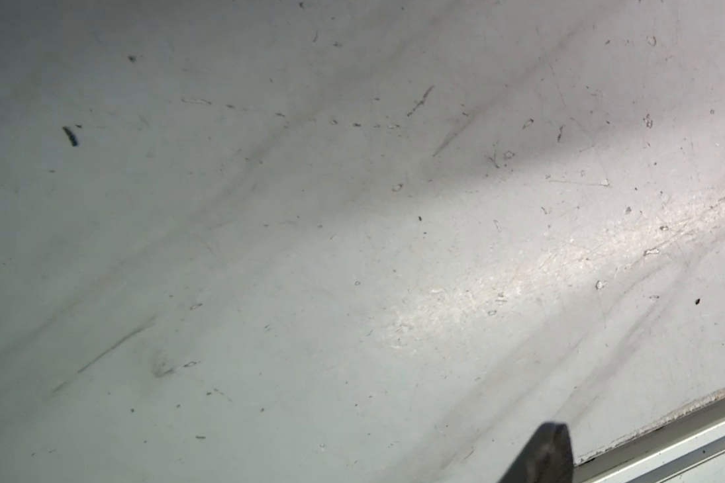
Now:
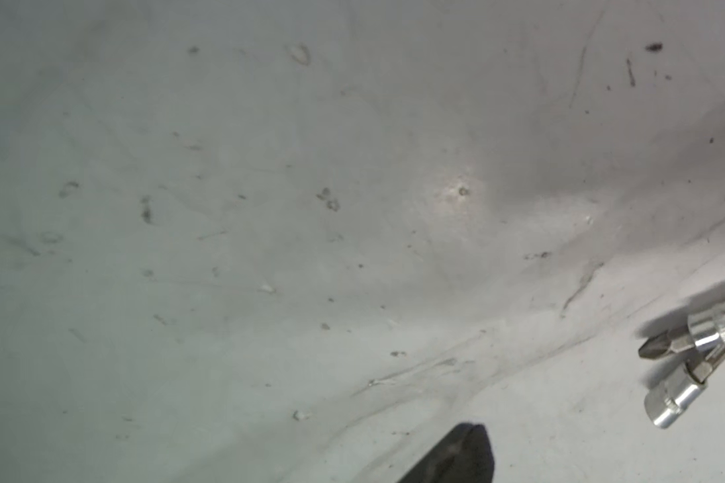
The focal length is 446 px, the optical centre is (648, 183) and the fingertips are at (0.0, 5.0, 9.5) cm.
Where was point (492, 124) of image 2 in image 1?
out of view
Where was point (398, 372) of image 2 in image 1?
[661, 243]
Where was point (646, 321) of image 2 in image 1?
out of view
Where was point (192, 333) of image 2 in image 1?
[557, 220]
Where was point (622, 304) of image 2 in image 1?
out of view
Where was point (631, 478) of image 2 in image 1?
out of view
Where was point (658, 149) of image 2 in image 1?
out of view
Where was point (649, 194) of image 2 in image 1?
out of view
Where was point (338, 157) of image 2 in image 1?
[657, 95]
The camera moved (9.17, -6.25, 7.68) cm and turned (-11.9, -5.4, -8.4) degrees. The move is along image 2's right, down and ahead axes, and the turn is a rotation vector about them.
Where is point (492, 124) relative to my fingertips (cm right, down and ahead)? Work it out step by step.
Match in image 1: out of view, so can't triangulate
Depth by eye ≈ 9.2 cm
Right of the camera = (x − centre x) × depth ÷ focal length = (492 − 648) × 9.2 ÷ 446 = -3.2 cm
Down from the camera = (y − centre y) × depth ÷ focal length = (124 − 183) × 9.2 ÷ 446 = -1.2 cm
From the fingertips = (right, down, depth) − fingertips = (-3.2, -1.2, 9.2) − (0.0, 5.0, 9.5) = (-3.2, -6.2, -0.3) cm
Between the fingers? no
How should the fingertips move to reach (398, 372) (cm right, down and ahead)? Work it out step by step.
Match in image 1: (661, 243)
Lens distortion: small
Without the rotation = (661, 243) rotated by (11.9, 5.4, 8.4) degrees = (701, 155)
Shift in x = 701 − 398 = 303 px
Pixels from centre = 701 − 648 = 53 px
Depth = (focal length × move right − pixels from centre × move ahead) ÷ shift = (446 × 9.17 − 53 × 7.68) ÷ 303 = (4089.82 − 407.04) ÷ 303 = 3682.78 ÷ 303 = 12.2 cm
Right of the camera ≈ -6.9 cm
Down from the camera ≈ 4.8 cm
From the fingertips = (right, down, depth) − fingertips = (-6.9, 4.8, 12.2) − (0.0, 5.0, 9.5) = (-6.9, -0.2, 2.7) cm
Between the fingers? no
